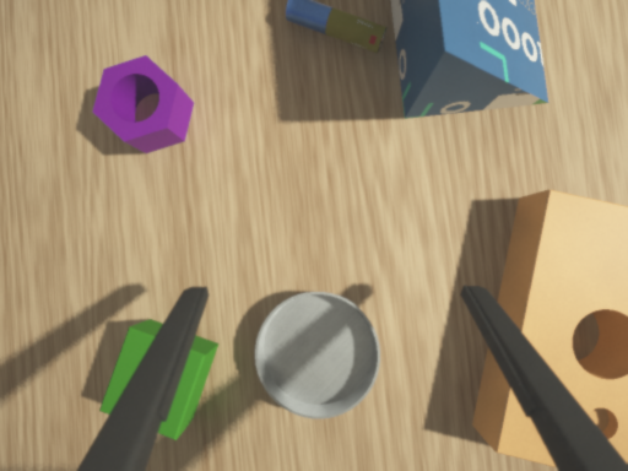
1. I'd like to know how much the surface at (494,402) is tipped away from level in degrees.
about 90 degrees
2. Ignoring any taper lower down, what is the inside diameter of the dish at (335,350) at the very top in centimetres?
about 4.9cm
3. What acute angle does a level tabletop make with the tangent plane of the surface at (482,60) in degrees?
about 38 degrees
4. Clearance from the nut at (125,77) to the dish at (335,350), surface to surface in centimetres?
about 8.5cm
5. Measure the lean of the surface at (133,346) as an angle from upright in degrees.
about 90 degrees
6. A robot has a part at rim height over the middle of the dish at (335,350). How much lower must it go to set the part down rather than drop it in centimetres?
about 0.8cm
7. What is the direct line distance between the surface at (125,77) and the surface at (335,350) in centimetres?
about 14.4cm
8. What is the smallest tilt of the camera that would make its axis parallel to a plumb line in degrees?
about 3 degrees
